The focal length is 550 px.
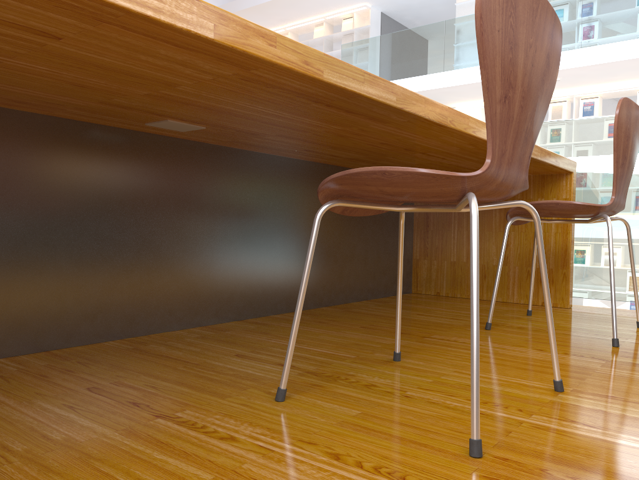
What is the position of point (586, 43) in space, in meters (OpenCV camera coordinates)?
(3.26, -2.40, 6.75)

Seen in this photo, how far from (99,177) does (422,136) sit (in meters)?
0.84

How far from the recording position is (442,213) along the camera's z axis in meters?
2.62

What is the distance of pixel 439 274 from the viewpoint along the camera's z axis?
103 inches

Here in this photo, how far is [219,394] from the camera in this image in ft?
3.31

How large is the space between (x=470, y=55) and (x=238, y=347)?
7.24 metres

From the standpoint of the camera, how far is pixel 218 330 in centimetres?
162

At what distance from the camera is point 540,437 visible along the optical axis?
830 millimetres

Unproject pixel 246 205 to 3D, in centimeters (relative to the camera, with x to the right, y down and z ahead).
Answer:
(-24, -11, 182)

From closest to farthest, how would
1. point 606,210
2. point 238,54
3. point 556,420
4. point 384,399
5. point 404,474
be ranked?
point 404,474 → point 238,54 → point 556,420 → point 384,399 → point 606,210

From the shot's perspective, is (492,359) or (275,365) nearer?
(275,365)

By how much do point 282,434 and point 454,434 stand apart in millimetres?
258

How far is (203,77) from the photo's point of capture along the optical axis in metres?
0.94

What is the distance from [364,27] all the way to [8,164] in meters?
9.64

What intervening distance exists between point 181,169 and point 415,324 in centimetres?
89

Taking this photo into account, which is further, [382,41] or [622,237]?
[382,41]

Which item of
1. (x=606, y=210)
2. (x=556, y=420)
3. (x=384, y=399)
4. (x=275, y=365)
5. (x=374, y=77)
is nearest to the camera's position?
(x=556, y=420)

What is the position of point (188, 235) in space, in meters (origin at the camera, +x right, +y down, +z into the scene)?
(-0.39, -0.01, 1.63)

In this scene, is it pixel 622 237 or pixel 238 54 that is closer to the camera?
pixel 238 54

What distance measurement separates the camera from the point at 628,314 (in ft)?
7.09

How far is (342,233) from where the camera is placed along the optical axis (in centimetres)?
225

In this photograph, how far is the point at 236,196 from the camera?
178 centimetres

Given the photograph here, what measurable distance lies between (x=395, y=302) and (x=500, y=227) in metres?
0.59
